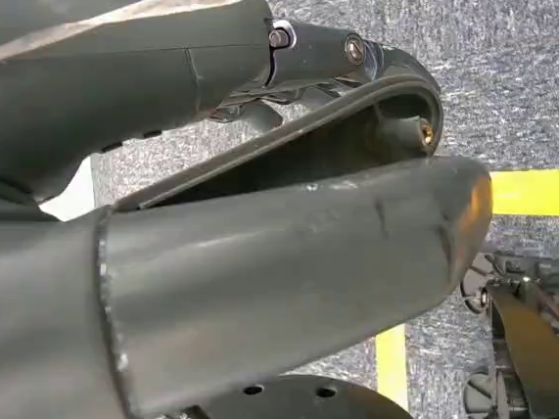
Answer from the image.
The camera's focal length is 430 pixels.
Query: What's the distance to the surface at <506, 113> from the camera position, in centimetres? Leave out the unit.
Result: 53.1
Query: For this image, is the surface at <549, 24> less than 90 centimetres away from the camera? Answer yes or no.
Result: yes
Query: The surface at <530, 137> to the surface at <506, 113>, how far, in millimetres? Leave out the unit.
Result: 45
